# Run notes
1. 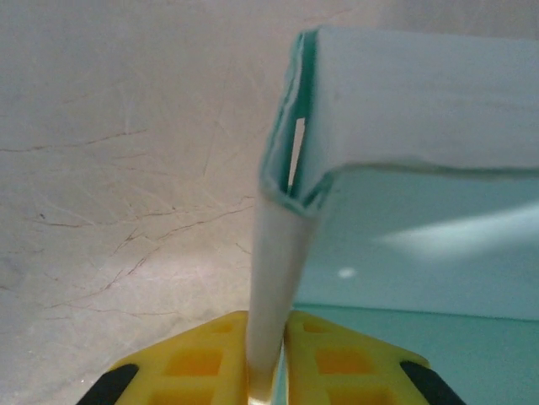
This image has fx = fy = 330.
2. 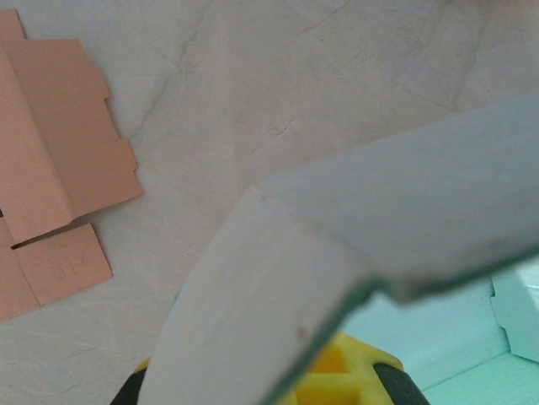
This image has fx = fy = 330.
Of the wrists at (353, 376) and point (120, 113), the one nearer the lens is the wrists at (353, 376).
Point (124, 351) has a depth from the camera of 194 mm.
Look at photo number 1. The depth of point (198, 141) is 100 mm.
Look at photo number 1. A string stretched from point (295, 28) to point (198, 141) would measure 44 mm.
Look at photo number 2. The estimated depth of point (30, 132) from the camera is 171 mm.
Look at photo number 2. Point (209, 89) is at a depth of 203 mm.
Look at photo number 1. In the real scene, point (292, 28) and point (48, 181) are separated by 83 mm, point to point.
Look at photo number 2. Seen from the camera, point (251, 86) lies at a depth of 204 mm.
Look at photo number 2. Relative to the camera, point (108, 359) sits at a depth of 193 mm.
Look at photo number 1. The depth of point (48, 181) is 93 mm.
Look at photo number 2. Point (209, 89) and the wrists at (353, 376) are 182 mm apart.
